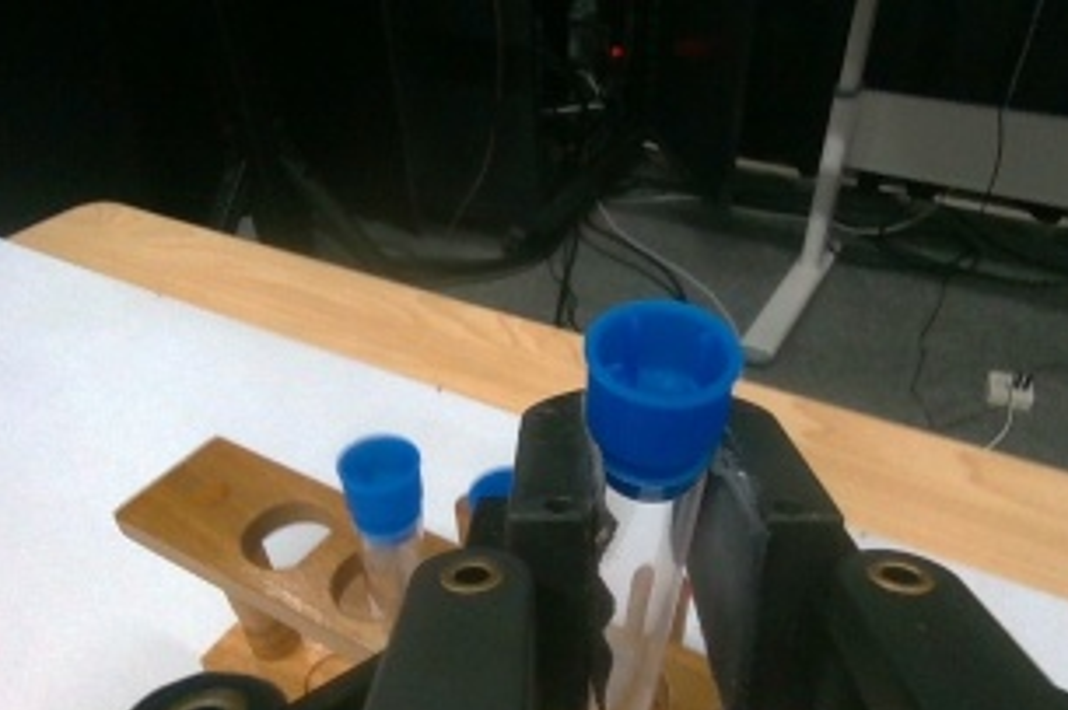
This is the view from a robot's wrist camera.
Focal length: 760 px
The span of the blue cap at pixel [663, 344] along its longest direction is 2 cm.
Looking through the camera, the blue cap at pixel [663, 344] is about 8 cm away.
